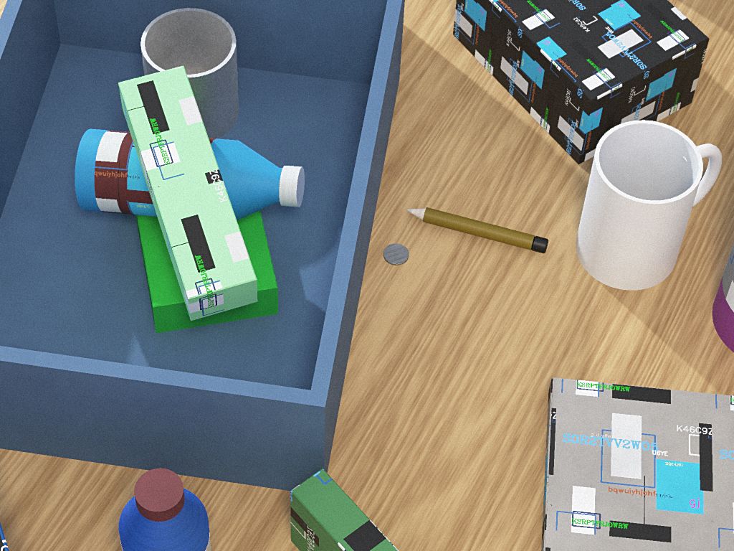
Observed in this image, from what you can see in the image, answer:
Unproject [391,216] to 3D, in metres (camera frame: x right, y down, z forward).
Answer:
(0.020, -0.047, 1.366)

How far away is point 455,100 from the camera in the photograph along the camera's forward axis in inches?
56.69

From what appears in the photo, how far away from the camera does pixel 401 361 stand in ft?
4.220

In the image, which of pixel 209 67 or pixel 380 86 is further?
pixel 209 67

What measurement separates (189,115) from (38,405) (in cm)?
23.2

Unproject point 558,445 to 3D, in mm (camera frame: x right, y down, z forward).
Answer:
(136, 121, 1226)

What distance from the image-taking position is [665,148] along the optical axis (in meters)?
1.303

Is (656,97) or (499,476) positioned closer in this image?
(499,476)

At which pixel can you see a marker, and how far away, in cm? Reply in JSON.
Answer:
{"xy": [482, 229], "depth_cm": 134.7}

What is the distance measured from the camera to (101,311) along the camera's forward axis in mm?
1300

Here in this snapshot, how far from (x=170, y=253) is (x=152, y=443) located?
13.4cm

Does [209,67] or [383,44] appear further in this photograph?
[209,67]

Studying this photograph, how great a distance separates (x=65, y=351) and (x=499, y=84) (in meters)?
0.437

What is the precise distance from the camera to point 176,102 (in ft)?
4.054

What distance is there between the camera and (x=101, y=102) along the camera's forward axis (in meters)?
1.422

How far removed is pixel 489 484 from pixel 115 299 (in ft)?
1.041

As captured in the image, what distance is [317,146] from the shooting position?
1402 mm

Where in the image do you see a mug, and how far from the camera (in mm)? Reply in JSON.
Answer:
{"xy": [198, 53], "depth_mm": 1415}

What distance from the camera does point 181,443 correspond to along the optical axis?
1.187m
